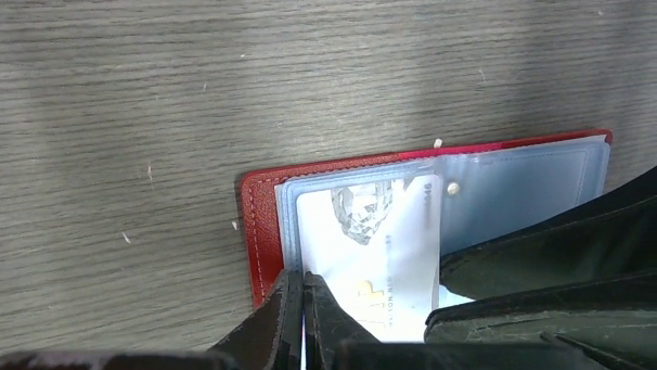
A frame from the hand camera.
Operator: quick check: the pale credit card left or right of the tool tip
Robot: right
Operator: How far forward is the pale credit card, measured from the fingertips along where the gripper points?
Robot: 1.9 centimetres
